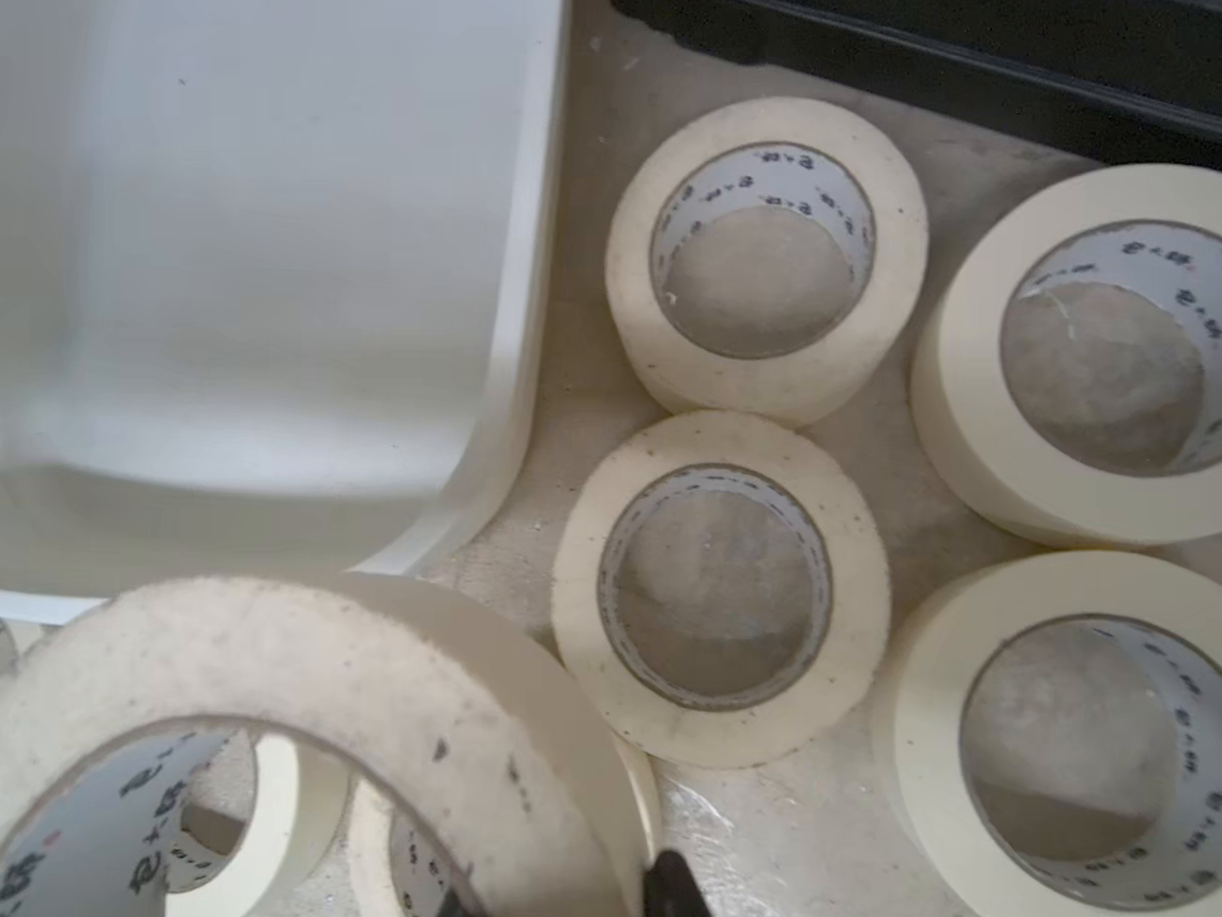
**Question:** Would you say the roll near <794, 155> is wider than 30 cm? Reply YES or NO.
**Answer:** NO

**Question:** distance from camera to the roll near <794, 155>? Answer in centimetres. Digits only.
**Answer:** 23.9

